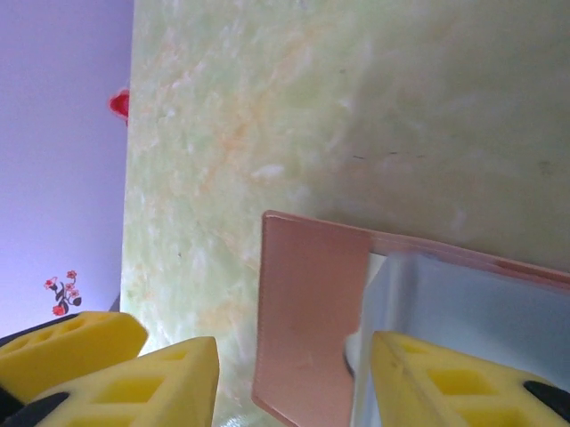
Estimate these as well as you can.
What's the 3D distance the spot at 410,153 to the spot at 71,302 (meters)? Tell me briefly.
Straight-line distance, the spot at 410,153 to the spot at 71,302: 0.541 m.
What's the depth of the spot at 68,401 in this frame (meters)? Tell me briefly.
The camera is separated from the spot at 68,401 by 0.061 m.
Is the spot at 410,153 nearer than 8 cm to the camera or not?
nope
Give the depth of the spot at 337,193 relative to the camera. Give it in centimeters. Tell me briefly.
From the lens, the spot at 337,193 is about 15.8 cm away.
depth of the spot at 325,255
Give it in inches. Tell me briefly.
The depth of the spot at 325,255 is 5.9 in.
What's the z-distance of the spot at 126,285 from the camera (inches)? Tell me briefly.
From the viewpoint of this photo, the spot at 126,285 is 17.5 in away.
